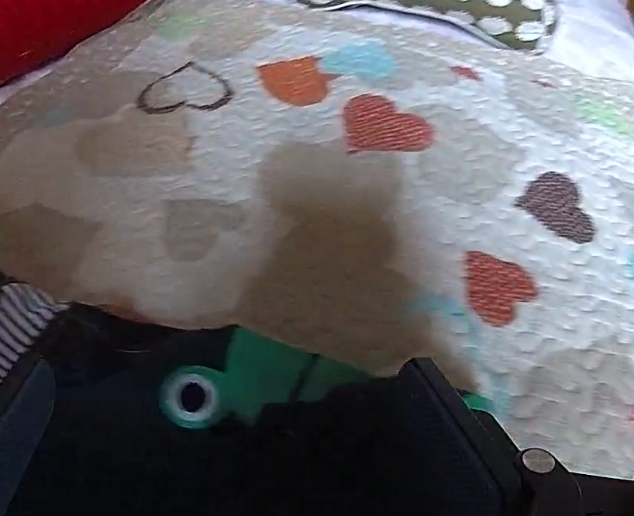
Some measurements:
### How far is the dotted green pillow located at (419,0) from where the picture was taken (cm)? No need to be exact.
roughly 57cm

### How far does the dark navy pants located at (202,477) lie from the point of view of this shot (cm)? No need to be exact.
roughly 18cm

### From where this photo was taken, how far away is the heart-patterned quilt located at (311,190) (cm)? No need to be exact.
roughly 34cm

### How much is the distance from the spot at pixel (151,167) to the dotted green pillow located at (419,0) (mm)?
roughly 444mm

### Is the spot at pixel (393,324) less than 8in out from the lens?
no

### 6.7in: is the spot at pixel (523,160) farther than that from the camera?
yes

